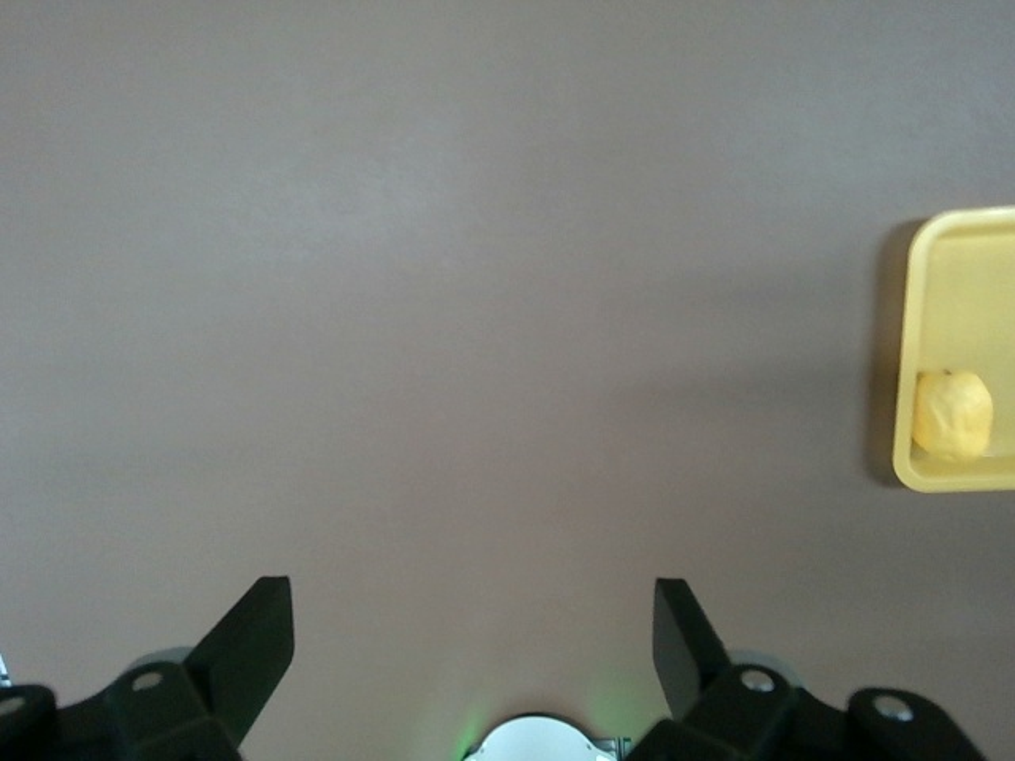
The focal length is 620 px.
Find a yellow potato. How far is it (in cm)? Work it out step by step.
Position in the image: (953, 416)
Edges: (952, 373), (952, 460)
Apparent span = 460 - 373 = 87 px
Physical span ≈ 8.2 cm
Distance = focal length · physical span / apparent span = 620 · 8.2 / 87 = 58.4 cm
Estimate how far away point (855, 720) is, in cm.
9.6
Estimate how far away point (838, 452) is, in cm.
61.1
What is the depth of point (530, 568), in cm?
66.9
